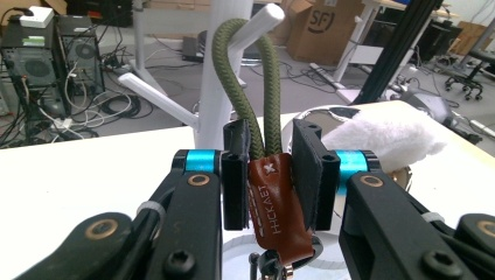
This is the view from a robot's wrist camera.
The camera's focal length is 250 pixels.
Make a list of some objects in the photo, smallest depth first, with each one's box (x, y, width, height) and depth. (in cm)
1. white fluffy cloth: [322, 110, 124, 63], 17.7 cm
2. white desk: [0, 102, 495, 177], 25.1 cm
3. black computer tower: [0, 20, 70, 98], 107.8 cm
4. white power adapter: [50, 118, 22, 14], 121.6 cm
5. white power adapter: [20, 6, 34, 22], 122.2 cm
6. black computer tower: [57, 15, 48, 79], 126.8 cm
7. white rack stand: [130, 0, 36, 94], 164.3 cm
8. white desk: [333, 0, 126, 83], 213.7 cm
9. cardboard box: [287, 0, 77, 65], 245.4 cm
10. black office chair: [445, 49, 50, 51], 290.3 cm
11. cardboard box: [451, 21, 42, 35], 320.2 cm
12. black computer tower: [416, 21, 46, 41], 320.6 cm

